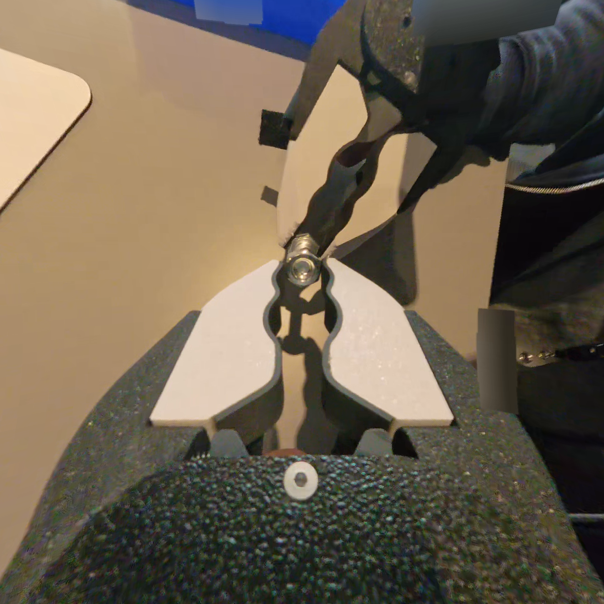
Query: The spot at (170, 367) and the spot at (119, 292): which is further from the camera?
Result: spot at (119, 292)
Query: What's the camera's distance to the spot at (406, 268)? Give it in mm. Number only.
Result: 242
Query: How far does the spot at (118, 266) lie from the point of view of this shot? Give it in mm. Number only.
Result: 219
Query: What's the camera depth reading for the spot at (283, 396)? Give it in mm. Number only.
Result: 80
